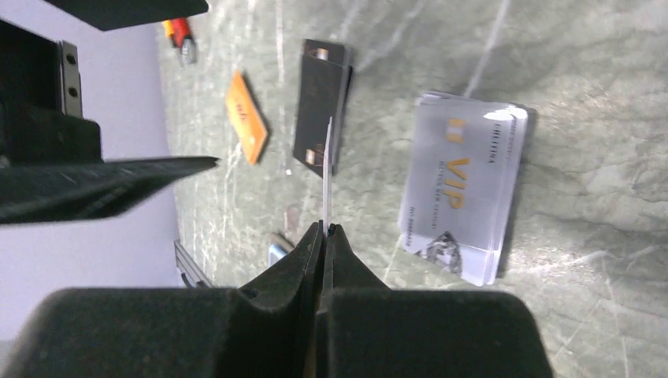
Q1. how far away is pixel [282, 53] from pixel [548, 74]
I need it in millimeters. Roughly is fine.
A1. 224

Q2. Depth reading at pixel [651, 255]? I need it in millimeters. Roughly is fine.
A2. 122

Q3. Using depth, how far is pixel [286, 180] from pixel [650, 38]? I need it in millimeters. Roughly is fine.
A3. 270

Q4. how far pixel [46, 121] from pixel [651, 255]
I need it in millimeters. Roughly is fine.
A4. 281

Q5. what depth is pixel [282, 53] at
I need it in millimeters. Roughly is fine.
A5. 301

